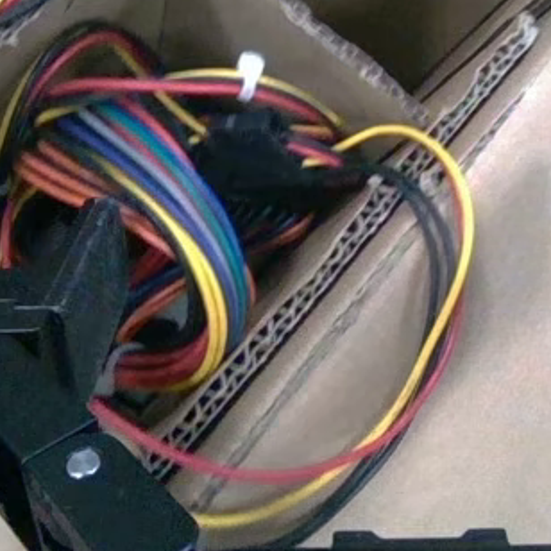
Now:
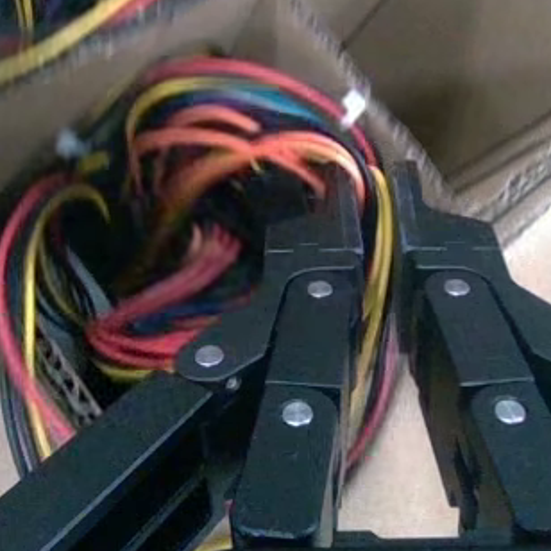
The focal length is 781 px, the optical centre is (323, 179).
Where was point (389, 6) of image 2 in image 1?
out of view
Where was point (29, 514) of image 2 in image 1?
on the gripper
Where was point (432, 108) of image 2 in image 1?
out of view
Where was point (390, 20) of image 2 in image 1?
out of view
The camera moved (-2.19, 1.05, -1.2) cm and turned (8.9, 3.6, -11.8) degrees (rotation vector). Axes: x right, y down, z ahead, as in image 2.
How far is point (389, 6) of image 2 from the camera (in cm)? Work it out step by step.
Match in image 1: out of view, so can't triangulate
Depth by eye ≈ 30.7 cm
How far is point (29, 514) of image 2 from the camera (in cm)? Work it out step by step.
Match in image 1: it moves with the camera, so can't triangulate
Depth by eye ≈ 8.0 cm
